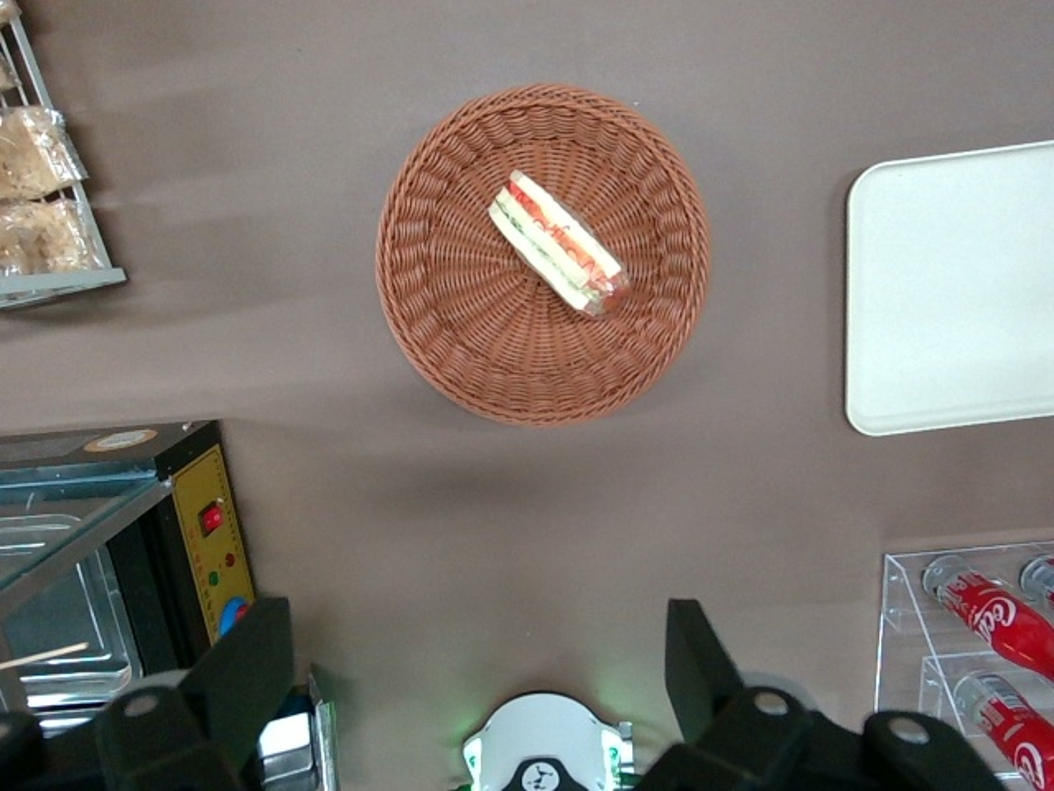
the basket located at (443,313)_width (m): 0.290
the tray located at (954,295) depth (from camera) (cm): 61.9
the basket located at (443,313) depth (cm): 61.3
